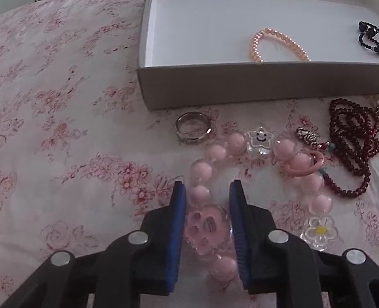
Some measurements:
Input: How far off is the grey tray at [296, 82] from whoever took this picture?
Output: It's roughly 149 mm from the lens.
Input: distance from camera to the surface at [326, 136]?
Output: The camera is 148 mm from the surface at [326, 136].
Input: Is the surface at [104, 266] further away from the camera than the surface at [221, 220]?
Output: No
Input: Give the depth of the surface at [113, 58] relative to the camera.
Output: Maybe 201 mm.
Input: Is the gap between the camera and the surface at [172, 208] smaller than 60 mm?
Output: No
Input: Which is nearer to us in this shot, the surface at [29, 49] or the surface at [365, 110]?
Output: The surface at [365, 110] is closest.
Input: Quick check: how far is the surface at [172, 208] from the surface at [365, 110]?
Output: Estimated: 156 mm.
